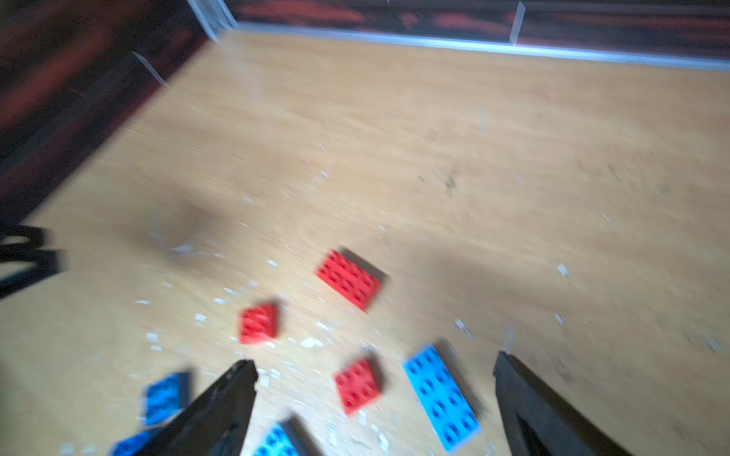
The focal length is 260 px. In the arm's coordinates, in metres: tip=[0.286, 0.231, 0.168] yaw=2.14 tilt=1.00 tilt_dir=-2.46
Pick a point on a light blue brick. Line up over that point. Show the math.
Light blue brick: at (454, 423)
Where the gripper would land: (399, 380)
Gap right in the picture ≈ 0.041 m
Gap up in the picture ≈ -0.026 m
Picture right, in the arm's axes = (cos(yaw), sin(yaw)) = (cos(2.14), sin(2.14)) = (-0.539, 0.842)
Picture up, in the arm's axes = (-sin(yaw), cos(yaw)) = (-0.842, -0.539)
Move = gap right × picture right + gap up × picture up = 0.041 × (-0.539, 0.842) + (-0.026) × (-0.842, -0.539) = (0.000, 0.049) m
Goal = tip + move = (0.286, 0.231) + (0.000, 0.049) = (0.286, 0.280) m
Distance to move = √(0.000² + 0.049²) = 0.049 m
Already lined up (within 0.02 m)? 0.049 ≥ 0.02, so no
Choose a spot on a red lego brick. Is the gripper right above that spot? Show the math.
Red lego brick: at (340, 273)
Where the gripper would land: (399, 380)
Gap right in the picture ≈ -0.054 m
Gap up in the picture ≈ 0.089 m
Picture right, in the arm's axes = (cos(yaw), sin(yaw)) = (cos(2.14), sin(2.14)) = (-0.539, 0.842)
Picture up, in the arm's axes = (-sin(yaw), cos(yaw)) = (-0.842, -0.539)
Move = gap right × picture right + gap up × picture up = -0.054 × (-0.539, 0.842) + 0.089 × (-0.842, -0.539) = (-0.046, -0.093) m
Goal = tip + move = (0.286, 0.231) + (-0.046, -0.093) = (0.240, 0.138) m
Distance to move = √((-0.046)² + (-0.093)²) = 0.104 m
Lined up (within 0.02 m)? 0.104 ≥ 0.02, so no
